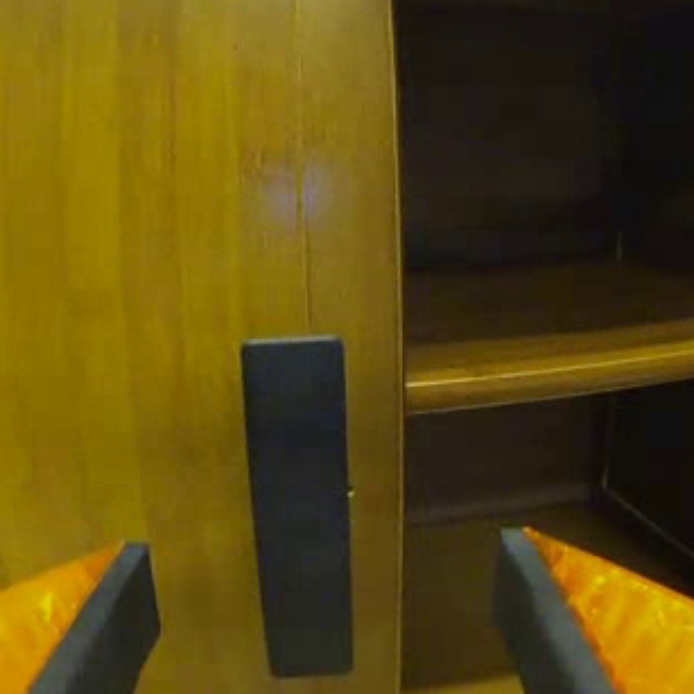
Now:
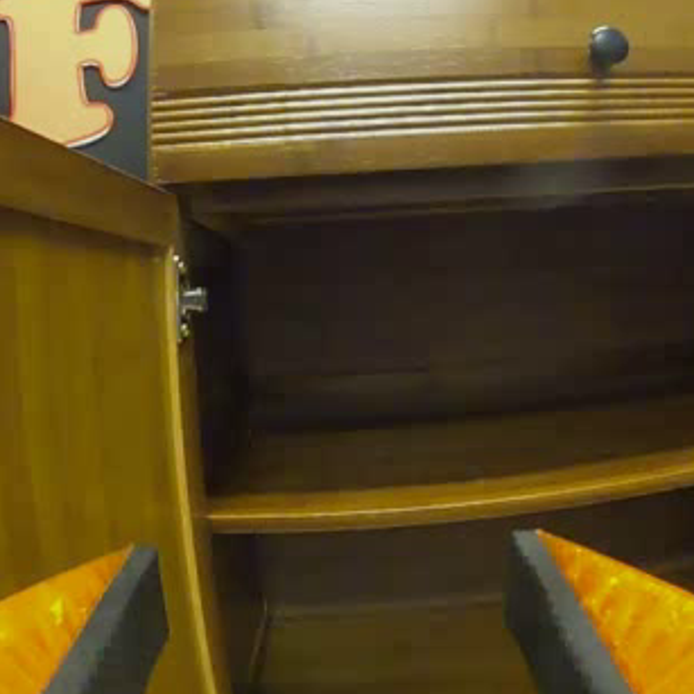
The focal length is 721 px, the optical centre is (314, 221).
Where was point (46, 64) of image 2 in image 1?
out of view
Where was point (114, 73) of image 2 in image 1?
out of view
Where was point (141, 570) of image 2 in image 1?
on the gripper
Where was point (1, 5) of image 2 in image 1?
out of view
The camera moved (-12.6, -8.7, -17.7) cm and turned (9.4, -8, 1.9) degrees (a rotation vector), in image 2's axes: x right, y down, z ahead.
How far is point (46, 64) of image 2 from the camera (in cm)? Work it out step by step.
Same point in image 1: out of view, so can't triangulate
Depth: about 99.9 cm
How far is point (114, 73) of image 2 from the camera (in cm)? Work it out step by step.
Same point in image 1: out of view, so can't triangulate
Depth: about 98.8 cm
